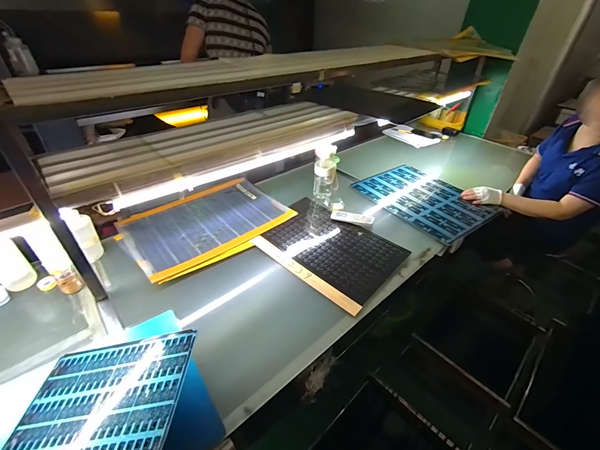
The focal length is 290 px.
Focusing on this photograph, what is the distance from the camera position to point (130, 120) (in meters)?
2.068

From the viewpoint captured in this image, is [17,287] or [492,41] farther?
[492,41]

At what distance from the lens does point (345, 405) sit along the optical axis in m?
1.182

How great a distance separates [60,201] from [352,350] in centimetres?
122.5

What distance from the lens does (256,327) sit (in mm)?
779

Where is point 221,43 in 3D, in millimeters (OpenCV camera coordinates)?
(-437, -1008, 1614)

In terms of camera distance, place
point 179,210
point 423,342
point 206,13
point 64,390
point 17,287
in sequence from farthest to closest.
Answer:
point 206,13, point 423,342, point 179,210, point 17,287, point 64,390

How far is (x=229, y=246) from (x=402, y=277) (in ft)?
1.911

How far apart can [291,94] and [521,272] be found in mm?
2019

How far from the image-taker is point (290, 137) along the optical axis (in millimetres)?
1032

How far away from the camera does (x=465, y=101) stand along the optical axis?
6.663 ft

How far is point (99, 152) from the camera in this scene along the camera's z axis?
0.859 m

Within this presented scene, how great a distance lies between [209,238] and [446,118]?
1986 millimetres

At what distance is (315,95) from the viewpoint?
2.213m

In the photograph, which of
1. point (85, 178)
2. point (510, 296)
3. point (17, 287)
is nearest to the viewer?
point (85, 178)

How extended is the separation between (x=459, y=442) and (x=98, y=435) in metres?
1.219

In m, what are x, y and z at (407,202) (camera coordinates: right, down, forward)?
(0.478, -0.099, 1.291)

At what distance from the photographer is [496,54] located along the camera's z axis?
5.617 feet

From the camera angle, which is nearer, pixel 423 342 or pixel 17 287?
pixel 17 287

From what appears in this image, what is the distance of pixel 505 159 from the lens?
1.948 metres

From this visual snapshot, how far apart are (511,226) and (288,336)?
1.586 m

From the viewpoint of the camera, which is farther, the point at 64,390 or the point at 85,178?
the point at 85,178

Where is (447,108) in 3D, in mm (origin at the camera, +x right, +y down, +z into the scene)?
(1066, -843, 2105)
